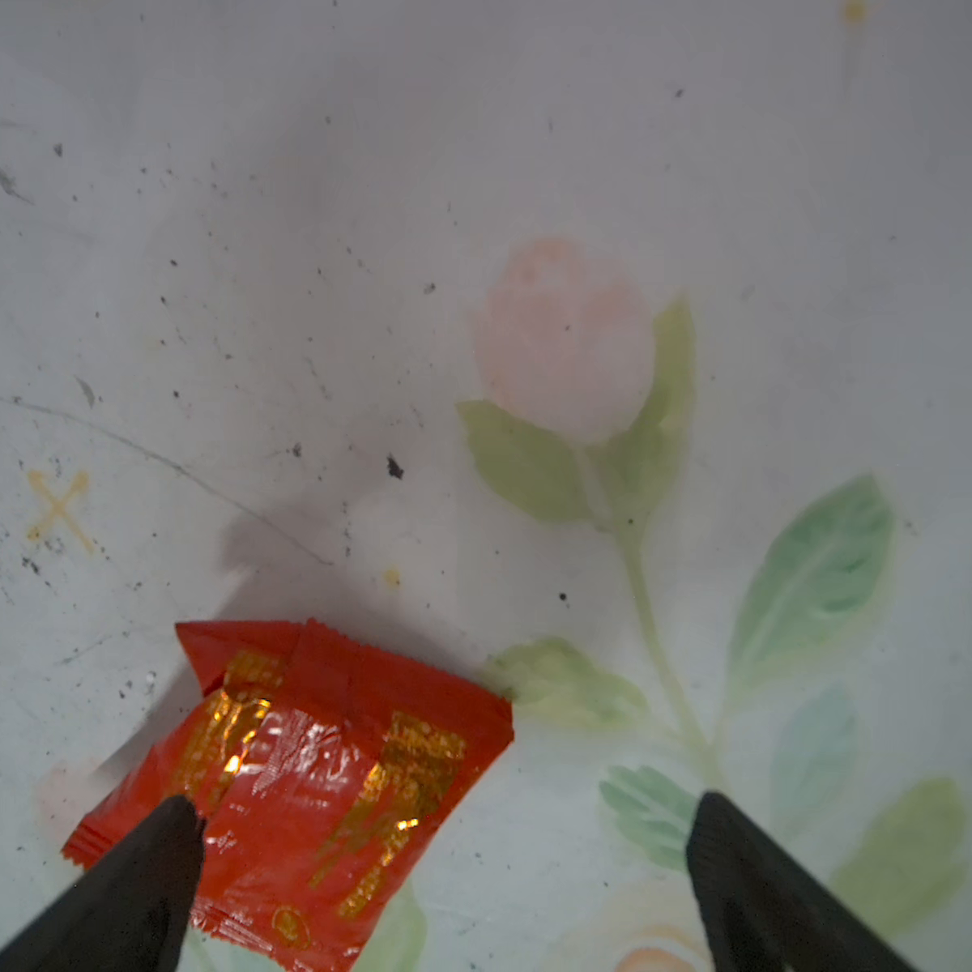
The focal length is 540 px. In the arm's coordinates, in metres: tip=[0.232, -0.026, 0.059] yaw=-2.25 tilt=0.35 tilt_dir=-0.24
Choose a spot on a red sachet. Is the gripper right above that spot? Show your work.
Red sachet: pixel (335, 743)
Spot straight below the gripper: (460, 711)
Offset right in the picture ≈ -0.026 m
Offset up in the picture ≈ -0.001 m
Picture right, in the arm's axes = (cos(yaw), sin(yaw)) = (cos(-2.25), sin(-2.25)) = (-0.628, -0.778)
Picture up, in the arm's axes = (-sin(yaw), cos(yaw)) = (0.778, -0.628)
Move = offset right · picture right + offset up · picture up = -0.026 · (-0.628, -0.778) + (-0.001) · (0.778, -0.628) = (0.016, 0.021) m
Goal = tip + move = (0.232, -0.026) + (0.016, 0.021) = (0.248, -0.005) m
Distance to move = √(0.016² + 0.021²) = 0.026 m
Lined up (within 0.02 m)? 0.026 ≥ 0.02, so no
